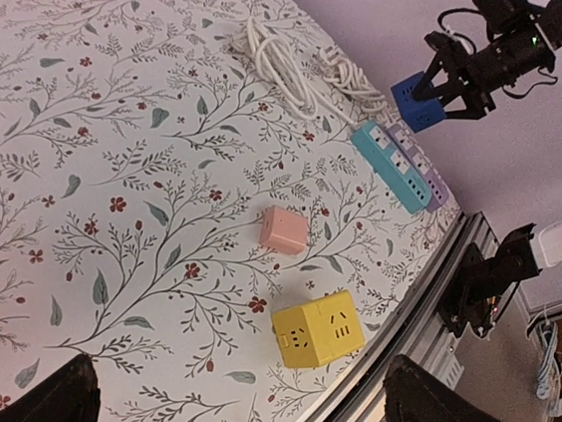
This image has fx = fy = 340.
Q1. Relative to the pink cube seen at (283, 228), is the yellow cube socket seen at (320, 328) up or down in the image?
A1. Down

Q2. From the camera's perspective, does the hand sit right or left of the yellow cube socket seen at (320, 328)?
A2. Left

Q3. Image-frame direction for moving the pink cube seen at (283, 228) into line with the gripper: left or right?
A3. Left

